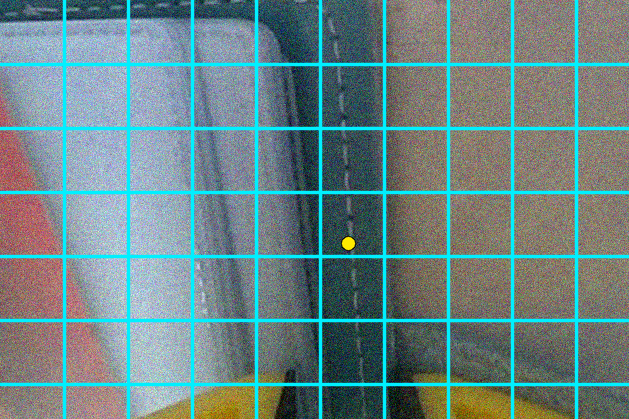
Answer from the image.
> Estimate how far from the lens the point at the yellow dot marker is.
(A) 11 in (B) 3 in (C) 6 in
(B)
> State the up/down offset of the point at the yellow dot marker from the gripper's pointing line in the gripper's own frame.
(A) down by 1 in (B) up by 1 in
(B)
